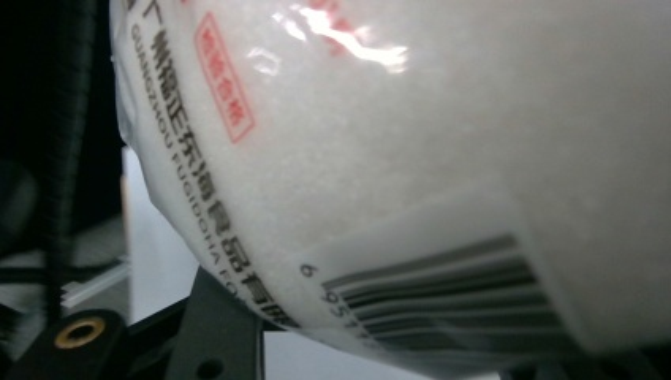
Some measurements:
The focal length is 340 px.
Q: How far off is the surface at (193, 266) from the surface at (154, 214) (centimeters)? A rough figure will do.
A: Approx. 8 cm
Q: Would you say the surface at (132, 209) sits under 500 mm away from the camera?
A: Yes
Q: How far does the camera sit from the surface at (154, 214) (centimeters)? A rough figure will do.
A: Approx. 27 cm
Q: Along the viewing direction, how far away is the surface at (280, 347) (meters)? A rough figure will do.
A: Approx. 0.17 m
